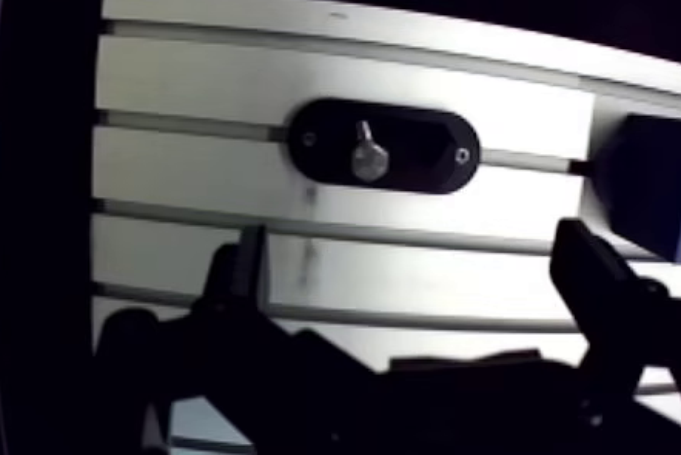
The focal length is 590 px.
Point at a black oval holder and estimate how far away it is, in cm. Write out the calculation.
Location: (422, 153)
Opposite edges: (283, 136), (481, 156)
Size in pixels = √((481 − 283)² + (156 − 136)²) = 199 px
Real size ≈ 10.6 cm
Depth = focal length × real size ÷ size in pixels = 590 × 10.6 ÷ 199 = 31.4 cm
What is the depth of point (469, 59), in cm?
32.2
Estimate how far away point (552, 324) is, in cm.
34.1
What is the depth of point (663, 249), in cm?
27.2
